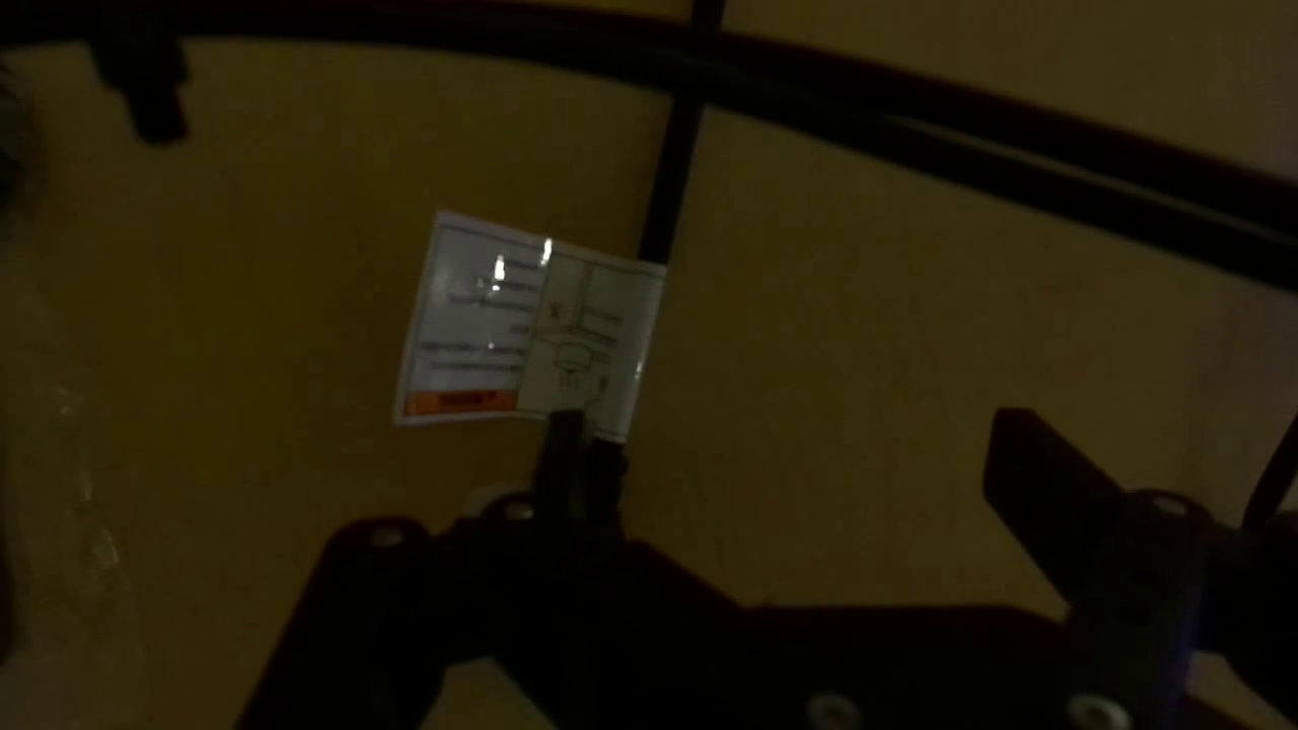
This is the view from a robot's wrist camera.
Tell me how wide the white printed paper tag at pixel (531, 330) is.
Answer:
5.8 cm.
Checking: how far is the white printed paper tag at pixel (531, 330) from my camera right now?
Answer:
18.5 cm.
